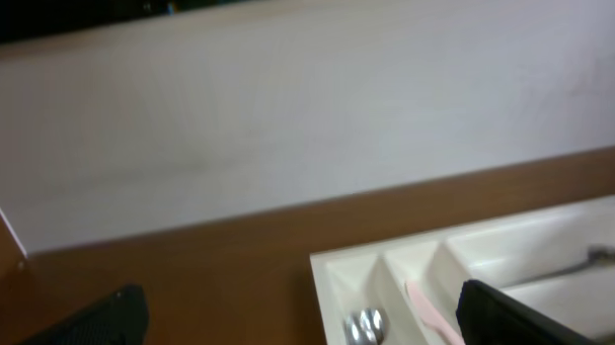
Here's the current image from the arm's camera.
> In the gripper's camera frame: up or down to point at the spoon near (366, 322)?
Down.
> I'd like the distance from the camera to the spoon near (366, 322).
About 36.5 cm.
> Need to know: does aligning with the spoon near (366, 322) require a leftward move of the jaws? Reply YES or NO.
NO.
